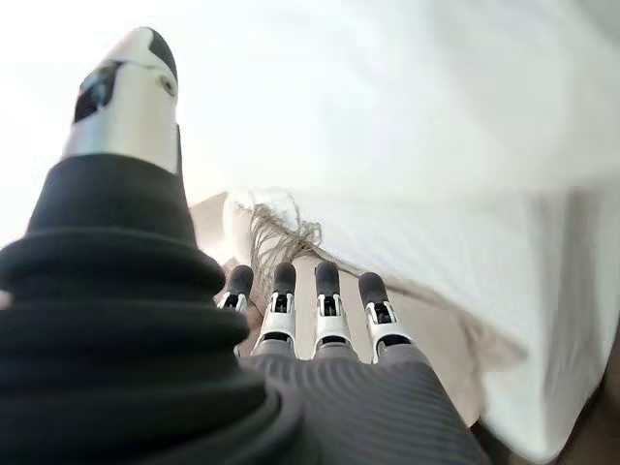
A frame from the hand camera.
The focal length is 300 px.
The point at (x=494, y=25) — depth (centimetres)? 30.0 cm
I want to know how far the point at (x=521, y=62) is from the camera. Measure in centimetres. 31.2 cm
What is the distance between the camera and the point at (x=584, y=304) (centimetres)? 40.7 cm
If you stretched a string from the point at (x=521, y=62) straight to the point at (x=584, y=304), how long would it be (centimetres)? 32.5 cm
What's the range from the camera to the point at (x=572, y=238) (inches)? 14.7 in
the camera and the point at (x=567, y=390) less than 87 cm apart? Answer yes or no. yes
